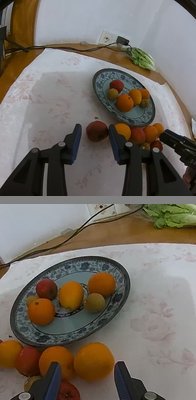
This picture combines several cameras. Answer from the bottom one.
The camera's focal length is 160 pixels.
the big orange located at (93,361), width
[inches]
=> 1.4 in.
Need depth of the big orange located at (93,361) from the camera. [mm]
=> 130 mm.
